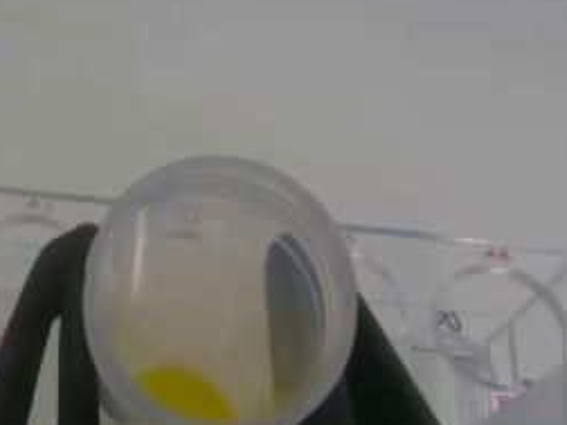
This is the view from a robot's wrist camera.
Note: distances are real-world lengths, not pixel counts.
Q: Point x=496, y=7 and point x=552, y=50: distance? Don't use digits.
A: Twenty-nine millimetres.
Q: How far off is point x=496, y=7 from whoever took this picture? Don't use digits.
A: Three hundred forty-one millimetres.
Q: What is the distance between the camera and point x=214, y=28? Don't use digits.
A: Three hundred eleven millimetres.
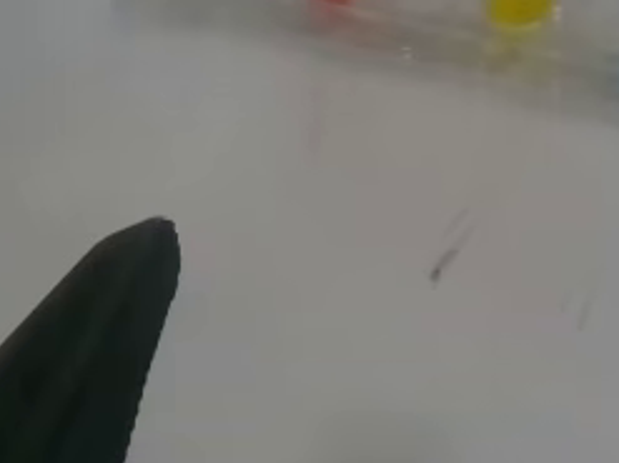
Q: Point x=8, y=206 and point x=98, y=176: distance? Don't use digits.
A: Thirty-eight millimetres.
Q: How far off is point x=8, y=206 from whoever took this picture? Don't use digits.
A: Three hundred forty-seven millimetres.
Q: What is the distance between the camera and point x=98, y=176? Don't use digits.
A: Three hundred forty-four millimetres.
